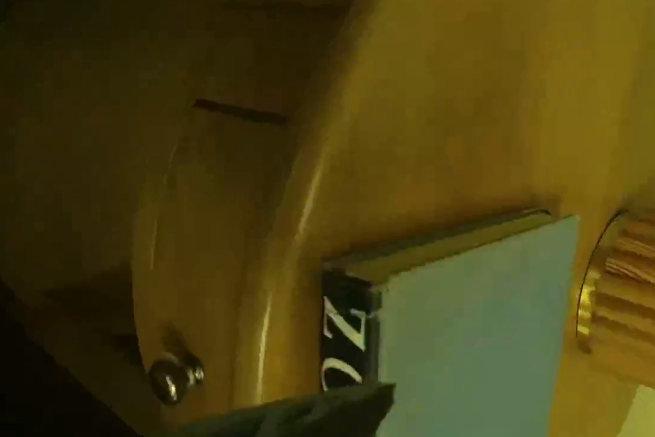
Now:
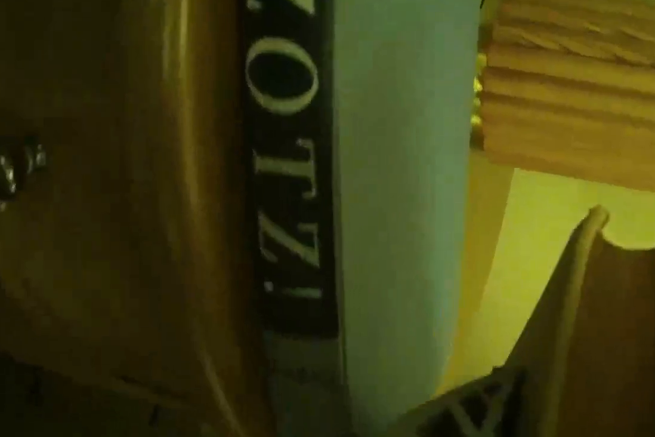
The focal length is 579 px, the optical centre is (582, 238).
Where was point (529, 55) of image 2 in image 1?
[635, 287]
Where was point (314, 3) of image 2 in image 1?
[364, 343]
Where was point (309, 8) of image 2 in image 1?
[361, 346]
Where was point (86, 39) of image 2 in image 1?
[233, 312]
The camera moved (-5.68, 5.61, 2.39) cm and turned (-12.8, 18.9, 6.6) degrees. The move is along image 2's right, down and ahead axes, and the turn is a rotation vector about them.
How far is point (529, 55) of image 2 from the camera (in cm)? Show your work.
Same point in image 1: (635, 287)
Lens distortion: small
Without the rotation = (635, 287) rotated by (12.8, -18.9, -6.6) degrees = (438, 160)
Parallax in y = 160 − 55 = 105 px
Pixels from centre = 160 − 238 = -78 px
Depth = (focal length × move down − pixels from centre × move ahead) / parallax = (579 × 5.61 − (-78) × 2.39) / 105 = (3248.19 − (-186.42)) / 105 = 3434.61 / 105 = 32.7 cm
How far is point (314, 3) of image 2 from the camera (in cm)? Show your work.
Same point in image 1: (364, 343)
Lens distortion: too large to triangulate
Depth ≈ 11.8 cm
